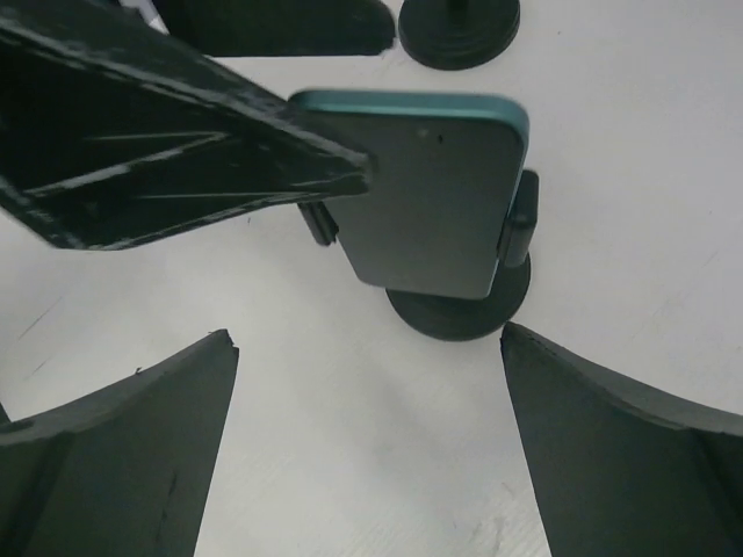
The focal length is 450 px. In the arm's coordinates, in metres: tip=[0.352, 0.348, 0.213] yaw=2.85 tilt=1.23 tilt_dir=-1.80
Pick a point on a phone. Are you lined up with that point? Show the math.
Phone: at (422, 234)
Going straight down, the gripper lands at: (422, 398)
Offset right in the image ≈ 0.017 m
Offset up in the image ≈ 0.048 m
Image right, in the arm's axes = (cos(yaw), sin(yaw)) = (cos(2.85), sin(2.85)) = (-0.958, 0.287)
Image up, in the arm's axes = (-sin(yaw), cos(yaw)) = (-0.287, -0.958)
Move = offset right * image right + offset up * image up = 0.017 * (-0.958, 0.287) + 0.048 * (-0.287, -0.958) = (-0.030, -0.041) m
Goal = tip + move = (0.352, 0.348) + (-0.030, -0.041) = (0.322, 0.307) m
Length of the move = sqrt((-0.030)^2 + (-0.041)^2) = 0.051 m
Lined up (within 0.02 m)? 0.051 >= 0.02, so no
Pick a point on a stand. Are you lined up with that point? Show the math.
Stand: at (445, 34)
Going straight down, the gripper lands at: (422, 398)
Offset right in the image ≈ 0.037 m
Offset up in the image ≈ 0.316 m
Image right, in the arm's axes = (cos(yaw), sin(yaw)) = (cos(2.85), sin(2.85)) = (-0.958, 0.287)
Image up, in the arm's axes = (-sin(yaw), cos(yaw)) = (-0.287, -0.958)
Move = offset right * image right + offset up * image up = 0.037 * (-0.958, 0.287) + 0.316 * (-0.287, -0.958) = (-0.126, -0.292) m
Goal = tip + move = (0.352, 0.348) + (-0.126, -0.292) = (0.226, 0.056) m
Length of the move = sqrt((-0.126)^2 + (-0.292)^2) = 0.318 m
Lined up (within 0.02 m)? 0.318 >= 0.02, so no
